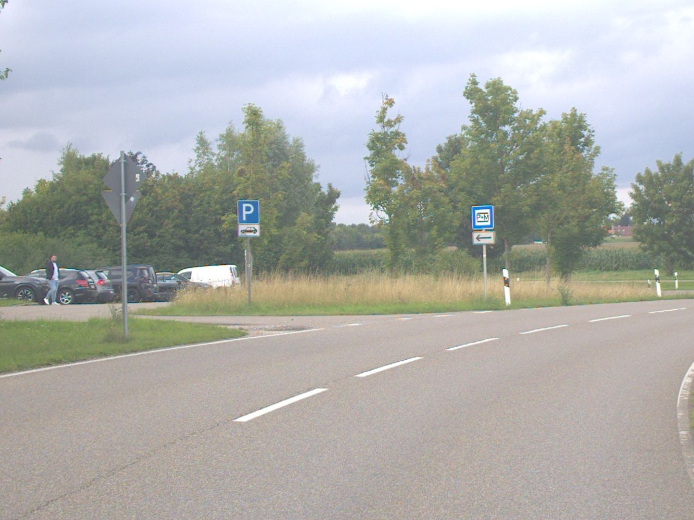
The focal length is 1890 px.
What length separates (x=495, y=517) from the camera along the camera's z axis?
1082 centimetres

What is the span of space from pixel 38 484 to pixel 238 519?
1795 mm

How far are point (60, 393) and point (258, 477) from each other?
6949 mm

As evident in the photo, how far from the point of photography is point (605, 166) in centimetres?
7247

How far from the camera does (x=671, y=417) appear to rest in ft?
57.5

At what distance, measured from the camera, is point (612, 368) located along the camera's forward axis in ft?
80.0

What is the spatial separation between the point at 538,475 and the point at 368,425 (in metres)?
3.55

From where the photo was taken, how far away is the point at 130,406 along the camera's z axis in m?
17.8

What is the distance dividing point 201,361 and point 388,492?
12648 millimetres

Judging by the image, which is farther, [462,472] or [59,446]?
[59,446]

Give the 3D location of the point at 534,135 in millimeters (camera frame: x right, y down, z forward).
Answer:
(6293, -4147, 63460)

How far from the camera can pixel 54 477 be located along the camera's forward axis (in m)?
12.2

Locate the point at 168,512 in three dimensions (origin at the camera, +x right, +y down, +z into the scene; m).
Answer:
(-1.02, 1.44, 10.85)

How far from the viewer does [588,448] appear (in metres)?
14.8

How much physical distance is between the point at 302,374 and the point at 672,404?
199 inches

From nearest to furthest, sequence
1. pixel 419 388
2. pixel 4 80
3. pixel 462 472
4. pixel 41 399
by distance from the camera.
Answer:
pixel 462 472 → pixel 41 399 → pixel 419 388 → pixel 4 80

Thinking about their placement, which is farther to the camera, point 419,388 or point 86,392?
point 419,388

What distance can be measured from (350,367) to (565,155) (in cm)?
4992

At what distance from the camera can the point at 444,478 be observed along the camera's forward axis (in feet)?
41.2

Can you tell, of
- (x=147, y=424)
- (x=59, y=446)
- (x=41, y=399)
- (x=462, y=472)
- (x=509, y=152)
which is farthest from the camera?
(x=509, y=152)

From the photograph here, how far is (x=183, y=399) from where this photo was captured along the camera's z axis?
18.4 m

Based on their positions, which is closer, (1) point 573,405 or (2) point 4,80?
(1) point 573,405

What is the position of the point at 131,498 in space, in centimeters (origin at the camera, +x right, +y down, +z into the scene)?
(-130, 143, 1140)
